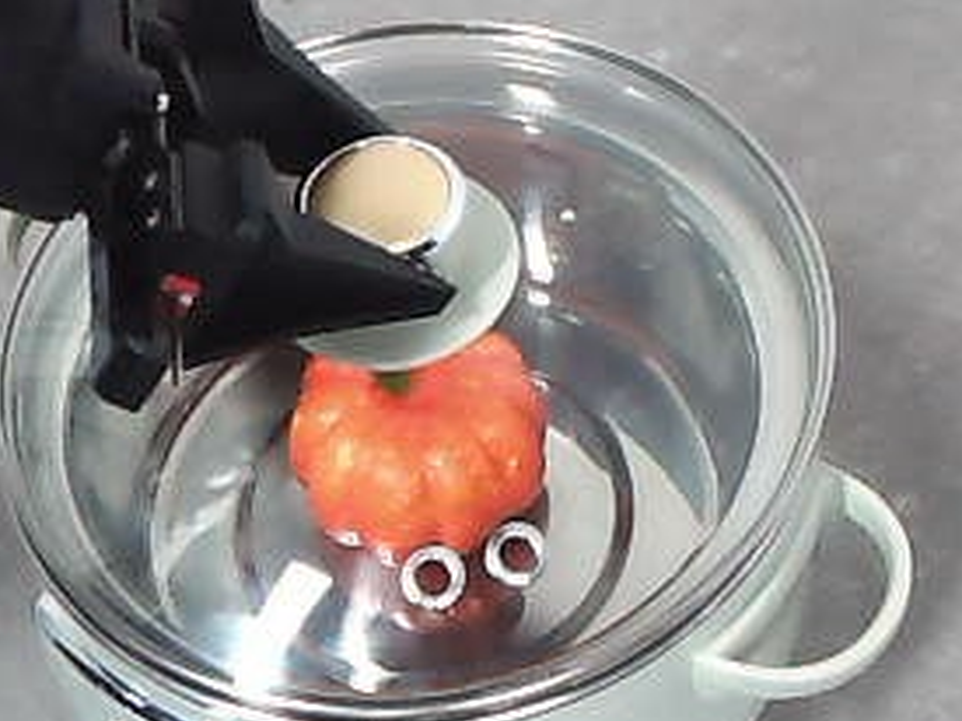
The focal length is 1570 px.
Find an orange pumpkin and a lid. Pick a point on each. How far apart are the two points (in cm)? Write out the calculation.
Orange pumpkin: at (414, 456), depth ≈ 46.9 cm
Lid: at (669, 313), depth ≈ 51.7 cm
Offset across the image ≈ 9.5 cm
Depth offset = 51.7 − 46.9 = 4.8 cm
Total distance = √(offset across the image² + depth offset²) = √(9.5² + 4.8²) = 10.6 cm
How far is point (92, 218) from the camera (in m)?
0.39
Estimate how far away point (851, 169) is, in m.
0.66
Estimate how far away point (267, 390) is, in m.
0.57
